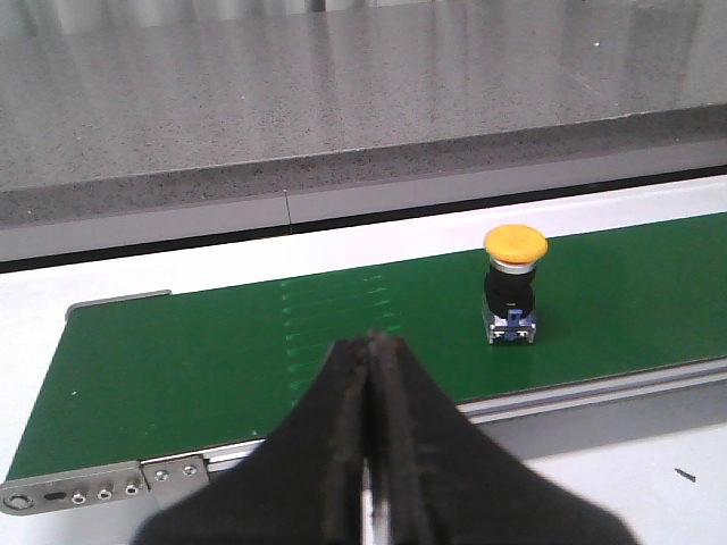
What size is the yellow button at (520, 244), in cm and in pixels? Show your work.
Physical size ≈ 3.6 cm
Endpoints: (484, 244), (546, 244)
Size in pixels = 546 - 484 = 62 px
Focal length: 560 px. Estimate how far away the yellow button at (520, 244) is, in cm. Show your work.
Depth = focal length · physical size / size in pixels = 560 · 3.6 / 62 = 32.5 cm
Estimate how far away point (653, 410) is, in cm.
40.6
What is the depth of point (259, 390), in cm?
35.6
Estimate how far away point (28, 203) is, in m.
0.551
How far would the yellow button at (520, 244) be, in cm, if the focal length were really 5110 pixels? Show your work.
Depth = focal length · physical size / size in pixels = 5110 · 3.6 / 62 = 296.7 cm
